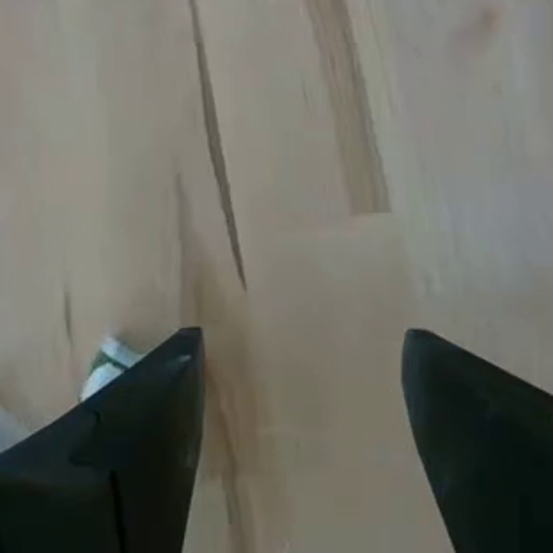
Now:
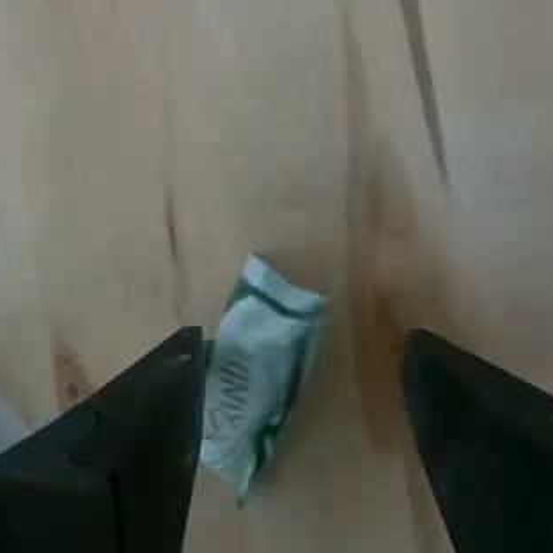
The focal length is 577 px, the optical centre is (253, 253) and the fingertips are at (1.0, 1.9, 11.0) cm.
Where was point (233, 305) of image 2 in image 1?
[95, 370]
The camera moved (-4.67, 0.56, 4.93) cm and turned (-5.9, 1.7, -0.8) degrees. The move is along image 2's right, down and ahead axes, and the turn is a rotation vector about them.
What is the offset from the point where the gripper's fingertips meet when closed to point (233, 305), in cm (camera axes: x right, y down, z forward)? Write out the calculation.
Same point in image 1: (95, 370)
Lens distortion: small
Corrected for the turn = (95, 370) rotated by (5.9, -1.7, 0.8) degrees = (78, 308)
Parallax in x = 78 - 233 = -155 px
Pixels from centre = 78 - 253 = -175 px
Depth = (focal length * move right - pixels from centre * move ahead) / parallax = (577 * (-4.67) - (-175) * 4.93) / (-155) = (-2694.59 - (-862.75)) / (-155) = -1831.84 / (-155) = 11.8 cm
Right of the camera = (x - centre x) * depth / focal length = (233 - 253) * 11.8 / 577 = -0.4 cm
Down from the camera = (y - centre y) * depth / focal length = (305 - 253) * 11.8 / 577 = 1.1 cm
Offset = (right, down, depth) - fingertips = (-0.4, 1.1, 11.8) - (1.0, 1.9, 11.0) = (-1.4, -0.8, 0.8) cm
Between the fingers? maybe
